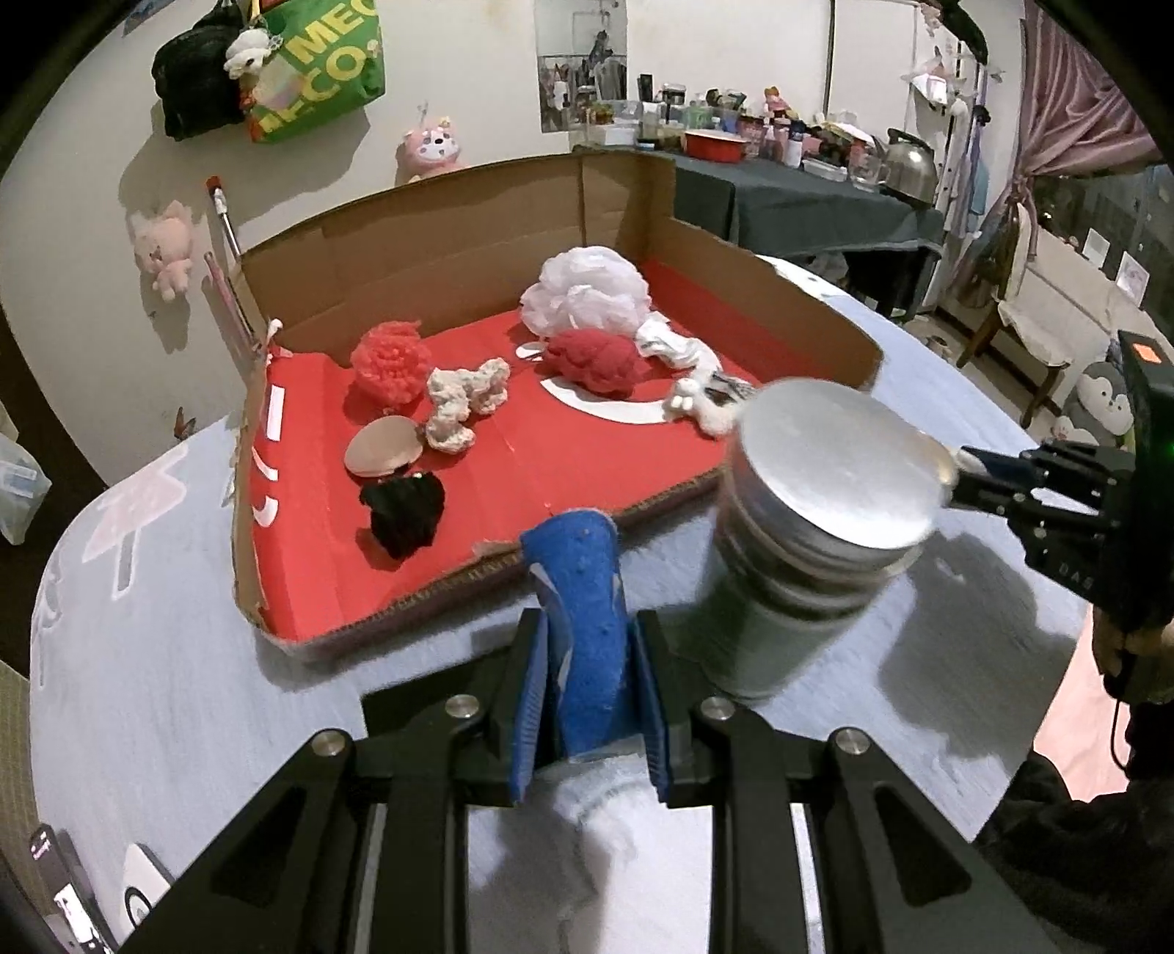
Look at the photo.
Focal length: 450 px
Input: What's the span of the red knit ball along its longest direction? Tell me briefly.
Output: close to 2.9 inches
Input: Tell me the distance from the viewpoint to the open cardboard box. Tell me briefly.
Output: Maybe 11.1 inches.
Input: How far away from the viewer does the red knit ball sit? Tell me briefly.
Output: I'd estimate 10.8 inches.
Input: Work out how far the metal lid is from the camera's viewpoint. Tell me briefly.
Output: 3.3 inches.
